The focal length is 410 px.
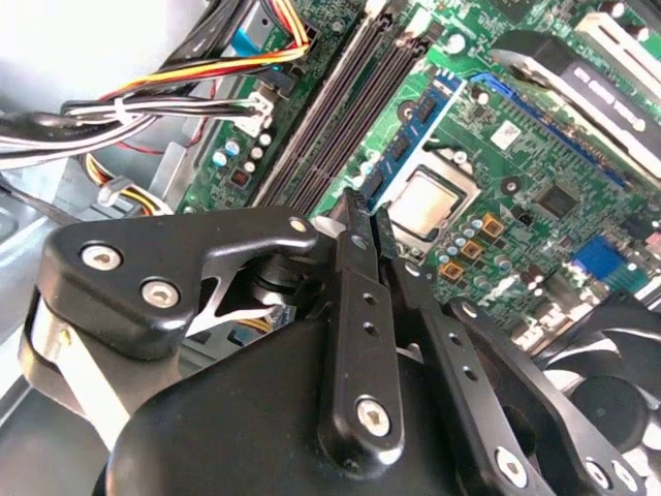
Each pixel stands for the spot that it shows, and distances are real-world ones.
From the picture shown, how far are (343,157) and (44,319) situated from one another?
171 mm

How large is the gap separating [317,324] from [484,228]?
7.09 inches

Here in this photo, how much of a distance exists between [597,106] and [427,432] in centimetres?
13.4

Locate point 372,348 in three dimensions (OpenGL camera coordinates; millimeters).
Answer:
(9, -21, -81)

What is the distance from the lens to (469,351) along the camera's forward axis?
0.307ft

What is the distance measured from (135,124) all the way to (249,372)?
145mm

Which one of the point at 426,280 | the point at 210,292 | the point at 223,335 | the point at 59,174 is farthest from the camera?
the point at 223,335

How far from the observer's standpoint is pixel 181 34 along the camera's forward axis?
0.704ft

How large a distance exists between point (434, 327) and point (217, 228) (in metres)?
0.057

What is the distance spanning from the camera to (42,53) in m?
0.216

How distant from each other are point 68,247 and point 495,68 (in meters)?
0.205

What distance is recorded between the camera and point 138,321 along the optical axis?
7.0 centimetres

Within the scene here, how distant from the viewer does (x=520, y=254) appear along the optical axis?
0.851 feet

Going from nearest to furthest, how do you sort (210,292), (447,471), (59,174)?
(447,471)
(210,292)
(59,174)

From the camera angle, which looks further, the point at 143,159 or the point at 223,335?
the point at 223,335

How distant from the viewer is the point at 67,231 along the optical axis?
0.251ft

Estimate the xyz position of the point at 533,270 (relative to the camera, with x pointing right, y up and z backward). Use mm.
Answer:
(132, -16, -262)

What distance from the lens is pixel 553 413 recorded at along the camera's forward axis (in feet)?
0.307

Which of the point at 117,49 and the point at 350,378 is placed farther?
the point at 117,49

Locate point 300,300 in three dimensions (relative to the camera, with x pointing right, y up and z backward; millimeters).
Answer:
(-8, -16, -117)

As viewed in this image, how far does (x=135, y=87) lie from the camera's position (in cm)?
16.2

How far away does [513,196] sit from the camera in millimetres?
240

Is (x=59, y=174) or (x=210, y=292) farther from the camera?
(x=59, y=174)
